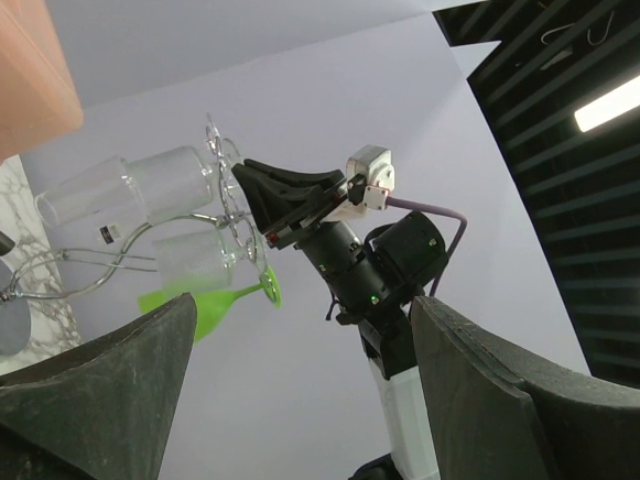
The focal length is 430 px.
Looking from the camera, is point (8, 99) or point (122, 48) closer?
point (8, 99)

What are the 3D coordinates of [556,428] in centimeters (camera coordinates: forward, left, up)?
(5.9, -3.3, -2.7)

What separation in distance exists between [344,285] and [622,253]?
215.8 cm

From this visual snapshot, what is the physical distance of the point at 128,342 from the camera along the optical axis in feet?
0.323

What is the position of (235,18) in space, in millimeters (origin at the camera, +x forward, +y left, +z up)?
(786, 153, 400)

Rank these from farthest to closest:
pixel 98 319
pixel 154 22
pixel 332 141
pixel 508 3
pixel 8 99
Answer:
pixel 508 3 → pixel 332 141 → pixel 98 319 → pixel 154 22 → pixel 8 99

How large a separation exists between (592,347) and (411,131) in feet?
7.221

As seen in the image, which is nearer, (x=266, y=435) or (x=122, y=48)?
(x=122, y=48)

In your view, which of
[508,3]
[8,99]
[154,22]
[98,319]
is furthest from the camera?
[508,3]

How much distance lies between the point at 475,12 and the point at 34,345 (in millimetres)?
2609

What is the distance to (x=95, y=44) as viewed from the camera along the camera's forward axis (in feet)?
2.355

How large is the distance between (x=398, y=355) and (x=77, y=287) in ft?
2.116

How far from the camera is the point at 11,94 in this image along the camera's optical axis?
0.373 meters

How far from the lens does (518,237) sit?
3.046ft

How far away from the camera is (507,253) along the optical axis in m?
0.920

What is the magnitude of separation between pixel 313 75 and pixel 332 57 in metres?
0.059

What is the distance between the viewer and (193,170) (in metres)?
0.467

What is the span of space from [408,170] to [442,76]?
235mm

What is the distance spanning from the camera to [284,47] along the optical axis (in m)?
0.935

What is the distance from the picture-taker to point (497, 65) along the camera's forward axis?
232.0 cm

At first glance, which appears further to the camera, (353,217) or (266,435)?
(266,435)

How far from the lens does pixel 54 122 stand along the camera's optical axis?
430mm

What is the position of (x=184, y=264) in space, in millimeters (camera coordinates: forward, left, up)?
(469, 147, -27)
